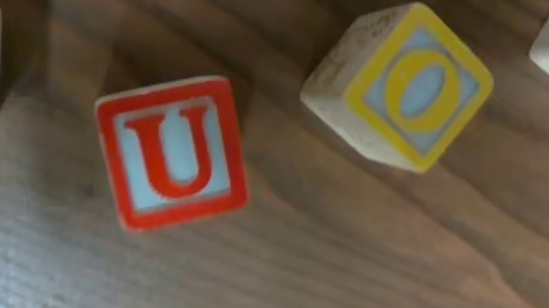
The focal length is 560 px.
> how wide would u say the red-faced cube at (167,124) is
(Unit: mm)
30 millimetres
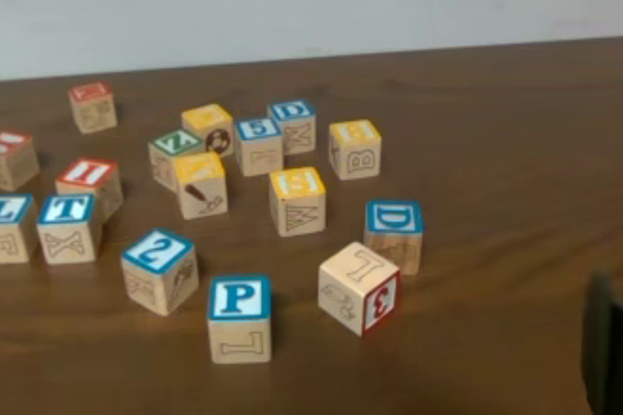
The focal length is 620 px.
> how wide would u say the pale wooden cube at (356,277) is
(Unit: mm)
42 millimetres
